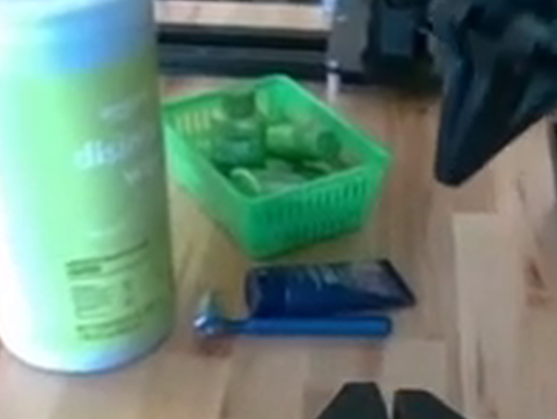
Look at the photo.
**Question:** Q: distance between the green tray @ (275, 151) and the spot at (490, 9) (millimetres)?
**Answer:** About 288 millimetres

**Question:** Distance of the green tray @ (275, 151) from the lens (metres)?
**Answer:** About 0.66 metres

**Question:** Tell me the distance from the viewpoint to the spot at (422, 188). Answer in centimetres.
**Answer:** About 70 centimetres

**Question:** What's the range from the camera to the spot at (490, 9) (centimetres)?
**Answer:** About 39 centimetres

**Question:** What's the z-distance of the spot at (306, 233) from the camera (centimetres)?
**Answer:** About 62 centimetres

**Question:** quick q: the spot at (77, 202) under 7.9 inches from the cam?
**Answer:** No

